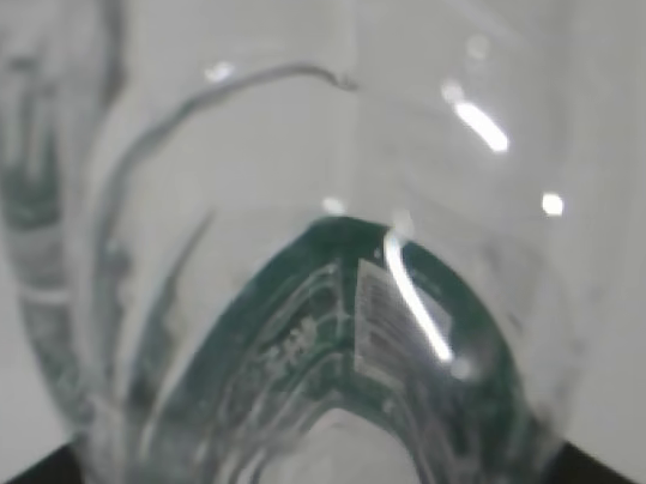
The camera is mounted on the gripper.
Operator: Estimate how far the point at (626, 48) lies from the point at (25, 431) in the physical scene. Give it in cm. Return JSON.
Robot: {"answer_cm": 40.9}
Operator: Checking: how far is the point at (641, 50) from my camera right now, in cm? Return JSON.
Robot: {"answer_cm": 37.9}
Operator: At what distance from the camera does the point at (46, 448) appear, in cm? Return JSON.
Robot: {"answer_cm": 29.6}
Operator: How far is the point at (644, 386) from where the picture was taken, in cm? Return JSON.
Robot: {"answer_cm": 37.5}
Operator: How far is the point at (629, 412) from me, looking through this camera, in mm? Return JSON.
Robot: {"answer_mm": 375}
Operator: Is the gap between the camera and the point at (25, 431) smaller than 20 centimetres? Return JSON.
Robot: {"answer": false}
